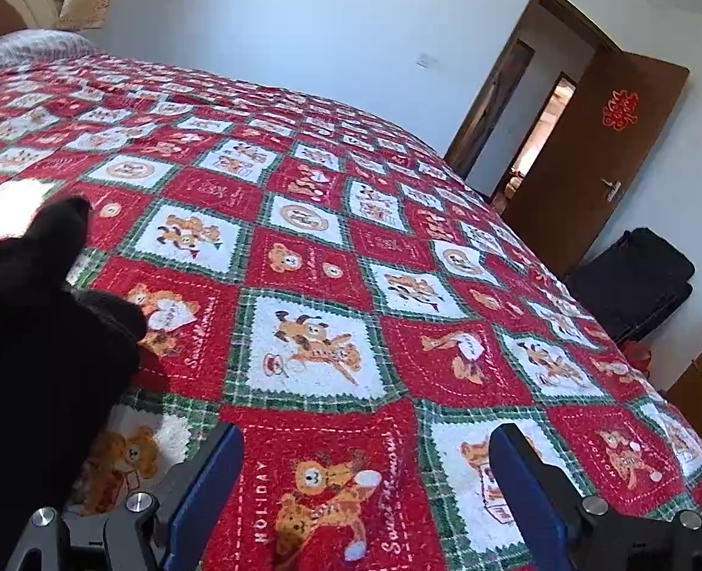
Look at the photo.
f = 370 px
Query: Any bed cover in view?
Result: yes
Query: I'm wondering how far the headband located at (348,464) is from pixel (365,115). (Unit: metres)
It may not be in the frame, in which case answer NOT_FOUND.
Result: NOT_FOUND
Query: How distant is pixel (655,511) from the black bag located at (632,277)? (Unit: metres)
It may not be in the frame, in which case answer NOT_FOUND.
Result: I get 2.03 meters.
